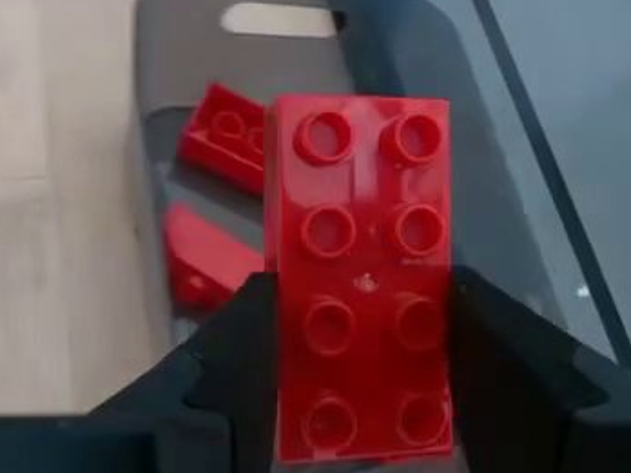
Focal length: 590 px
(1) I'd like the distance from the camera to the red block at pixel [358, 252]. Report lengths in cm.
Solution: 10.0 centimetres
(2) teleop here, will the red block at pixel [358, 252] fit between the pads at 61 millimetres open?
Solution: yes
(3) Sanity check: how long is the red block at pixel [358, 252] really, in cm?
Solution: 6.1 centimetres
